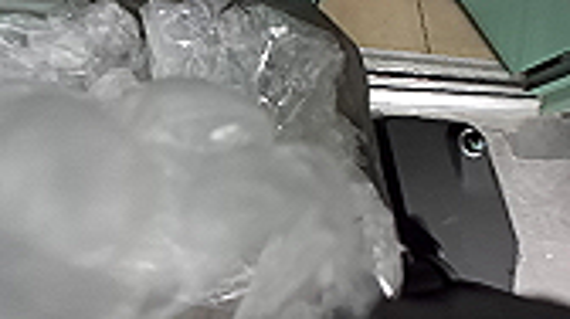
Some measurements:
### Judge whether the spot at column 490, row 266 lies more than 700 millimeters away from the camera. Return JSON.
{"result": false}

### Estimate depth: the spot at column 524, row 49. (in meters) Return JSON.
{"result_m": 0.929}

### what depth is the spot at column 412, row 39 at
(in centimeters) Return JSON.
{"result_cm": 97.5}

